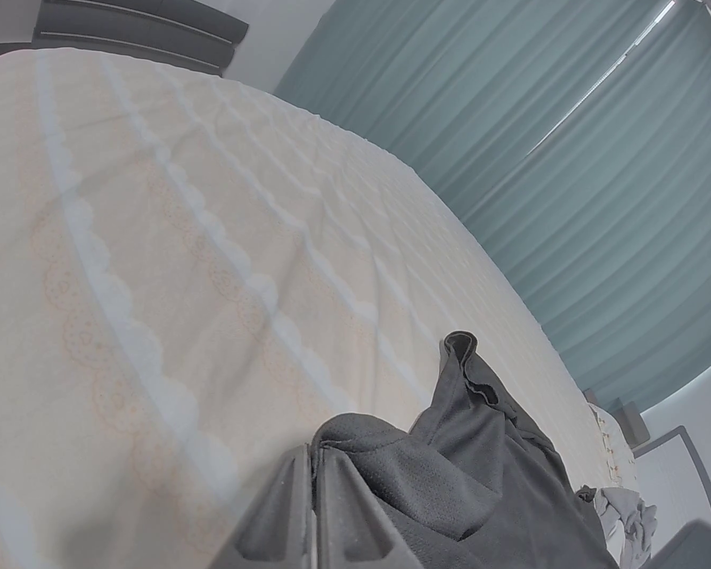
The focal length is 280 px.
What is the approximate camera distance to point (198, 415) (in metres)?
0.091

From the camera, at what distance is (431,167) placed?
5.075ft

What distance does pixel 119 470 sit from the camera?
5.9 centimetres

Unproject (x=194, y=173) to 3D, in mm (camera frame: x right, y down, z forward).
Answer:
(-118, -87, 181)

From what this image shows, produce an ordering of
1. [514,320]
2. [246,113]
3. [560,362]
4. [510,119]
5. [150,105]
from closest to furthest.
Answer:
[150,105], [246,113], [514,320], [560,362], [510,119]

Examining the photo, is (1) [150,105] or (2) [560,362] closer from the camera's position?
(1) [150,105]

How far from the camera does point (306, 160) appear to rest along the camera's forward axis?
35.1 cm

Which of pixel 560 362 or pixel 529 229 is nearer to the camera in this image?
pixel 560 362

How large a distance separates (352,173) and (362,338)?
0.355 metres

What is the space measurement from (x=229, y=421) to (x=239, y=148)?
10.26 inches

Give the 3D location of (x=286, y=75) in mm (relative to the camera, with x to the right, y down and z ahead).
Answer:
(-464, -1594, 1785)

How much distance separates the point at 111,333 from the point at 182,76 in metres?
0.375

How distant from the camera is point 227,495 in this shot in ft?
0.260

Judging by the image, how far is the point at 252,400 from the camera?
11.2cm

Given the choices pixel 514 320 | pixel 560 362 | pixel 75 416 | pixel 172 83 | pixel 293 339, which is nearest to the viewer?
pixel 75 416

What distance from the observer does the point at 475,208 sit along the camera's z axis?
4.895ft

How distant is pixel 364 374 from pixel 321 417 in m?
0.048

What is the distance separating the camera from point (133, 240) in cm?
11.5

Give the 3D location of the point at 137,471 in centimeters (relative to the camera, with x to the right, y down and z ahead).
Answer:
(-7.3, 6.4, 6.3)

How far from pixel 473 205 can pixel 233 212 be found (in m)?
1.559

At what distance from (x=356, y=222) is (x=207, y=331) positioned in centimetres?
23.3

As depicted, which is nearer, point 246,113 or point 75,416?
point 75,416

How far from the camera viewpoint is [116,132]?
0.148m
